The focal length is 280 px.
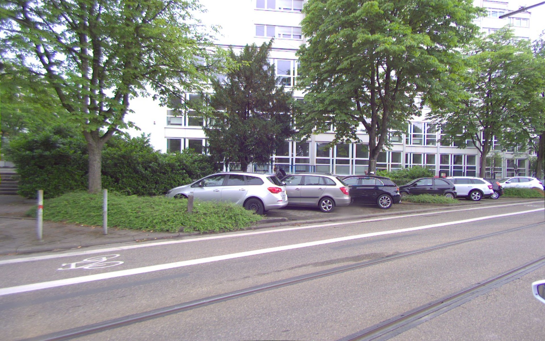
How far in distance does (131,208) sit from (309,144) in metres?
18.8

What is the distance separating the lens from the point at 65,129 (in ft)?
44.0

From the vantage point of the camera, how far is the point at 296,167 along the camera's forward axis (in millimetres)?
25090

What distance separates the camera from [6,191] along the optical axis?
519 inches

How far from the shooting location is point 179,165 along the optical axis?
1426cm

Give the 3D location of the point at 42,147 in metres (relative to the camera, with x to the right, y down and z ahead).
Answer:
(-9.60, -0.97, 11.56)

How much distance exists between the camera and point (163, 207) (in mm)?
7835

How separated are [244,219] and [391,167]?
29.3 m

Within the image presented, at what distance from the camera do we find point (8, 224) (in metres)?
7.07

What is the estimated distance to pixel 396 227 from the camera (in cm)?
770

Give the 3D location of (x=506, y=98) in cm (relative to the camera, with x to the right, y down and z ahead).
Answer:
(1660, -507, 1999)

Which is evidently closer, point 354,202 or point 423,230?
point 423,230

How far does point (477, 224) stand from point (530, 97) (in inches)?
714

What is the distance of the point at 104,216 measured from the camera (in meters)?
6.61

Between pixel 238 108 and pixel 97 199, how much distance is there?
8.95 meters

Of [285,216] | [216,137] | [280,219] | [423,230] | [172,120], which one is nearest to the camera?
[423,230]

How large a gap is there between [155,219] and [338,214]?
6371 millimetres

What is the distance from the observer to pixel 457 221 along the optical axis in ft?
29.6

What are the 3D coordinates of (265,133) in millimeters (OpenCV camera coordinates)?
(-483, -2079, 15625)

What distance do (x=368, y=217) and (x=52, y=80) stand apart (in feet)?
33.2

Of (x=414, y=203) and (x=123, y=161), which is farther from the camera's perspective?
(x=414, y=203)

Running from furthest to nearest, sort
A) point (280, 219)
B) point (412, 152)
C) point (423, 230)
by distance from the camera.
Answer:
1. point (412, 152)
2. point (280, 219)
3. point (423, 230)

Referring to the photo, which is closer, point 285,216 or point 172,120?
point 285,216
